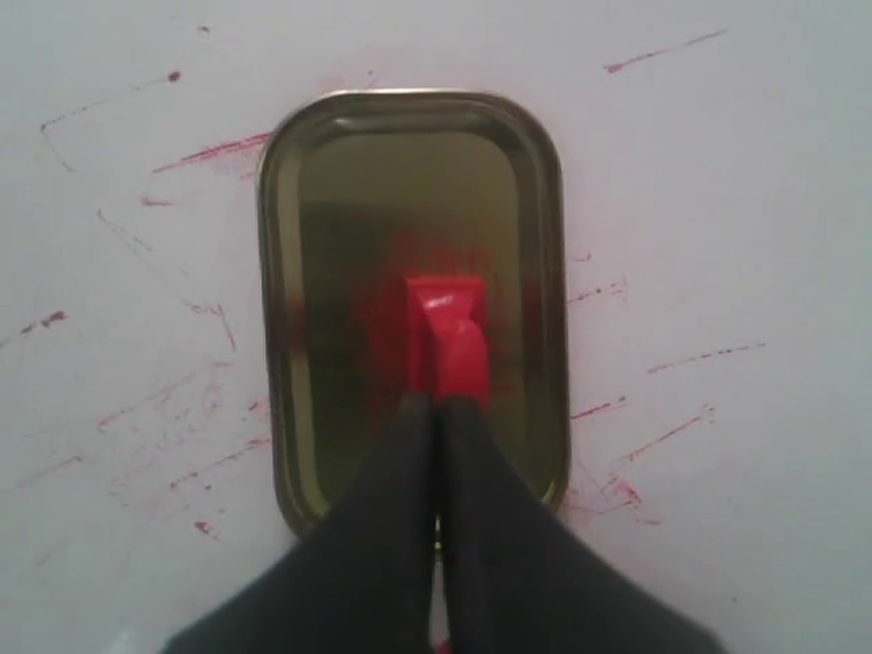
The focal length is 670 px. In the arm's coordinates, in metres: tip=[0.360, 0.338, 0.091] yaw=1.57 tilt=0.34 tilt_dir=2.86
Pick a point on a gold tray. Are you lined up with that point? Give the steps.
Gold tray: at (316, 205)
Where the gripper would land: (400, 393)
Gap right in the image ≈ -0.026 m
Gap up in the image ≈ 0.056 m
Image right, in the arm's axes = (cos(yaw), sin(yaw)) = (cos(1.57), sin(1.57)) = (0.001, 1.000)
Image up, in the arm's axes = (-sin(yaw), cos(yaw)) = (-1.000, 0.001)
Move = gap right × image right + gap up × image up = -0.026 × (0.001, 1.000) + 0.056 × (-1.000, 0.001) = (-0.056, -0.026) m
Target = tip + move = (0.360, 0.338) + (-0.056, -0.026) = (0.304, 0.312) m
Length of the move = √((-0.056)² + (-0.026)²) = 0.062 m
Lined up (within 0.02 m)? 0.062 ≥ 0.02, so no
